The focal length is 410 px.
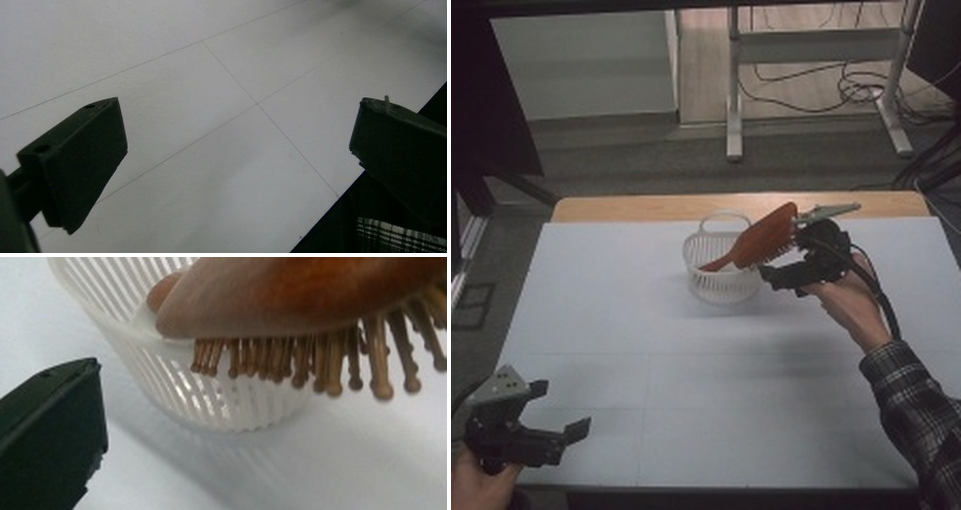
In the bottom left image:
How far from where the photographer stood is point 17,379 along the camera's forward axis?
265 millimetres

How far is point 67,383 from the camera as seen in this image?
8.0 centimetres

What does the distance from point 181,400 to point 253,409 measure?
0.035 metres

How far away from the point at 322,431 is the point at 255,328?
0.521 ft

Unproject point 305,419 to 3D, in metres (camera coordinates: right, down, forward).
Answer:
(0.045, 0.020, 0.225)

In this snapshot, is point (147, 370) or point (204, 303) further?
point (147, 370)

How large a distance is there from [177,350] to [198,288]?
44 millimetres

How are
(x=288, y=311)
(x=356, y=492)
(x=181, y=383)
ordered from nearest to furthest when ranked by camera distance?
(x=288, y=311)
(x=181, y=383)
(x=356, y=492)

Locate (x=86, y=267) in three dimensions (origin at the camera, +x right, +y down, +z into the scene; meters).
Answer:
(-0.068, -0.058, 0.211)

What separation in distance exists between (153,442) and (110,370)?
0.183 feet

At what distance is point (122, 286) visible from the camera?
9.51 inches

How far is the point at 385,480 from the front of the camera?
0.671 ft

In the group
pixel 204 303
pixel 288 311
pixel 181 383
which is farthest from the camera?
pixel 181 383

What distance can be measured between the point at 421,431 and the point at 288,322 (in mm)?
180

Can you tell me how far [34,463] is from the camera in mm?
71

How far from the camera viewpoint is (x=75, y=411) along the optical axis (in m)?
0.081

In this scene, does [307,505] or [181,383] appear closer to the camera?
[181,383]

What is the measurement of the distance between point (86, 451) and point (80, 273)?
14.3 cm

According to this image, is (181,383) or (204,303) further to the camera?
(181,383)

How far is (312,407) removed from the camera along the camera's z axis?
0.227 meters

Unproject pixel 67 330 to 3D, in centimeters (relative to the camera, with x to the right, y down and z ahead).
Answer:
(-9.9, -3.5, 27.7)

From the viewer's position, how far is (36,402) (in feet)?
0.240

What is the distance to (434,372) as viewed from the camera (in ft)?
0.742
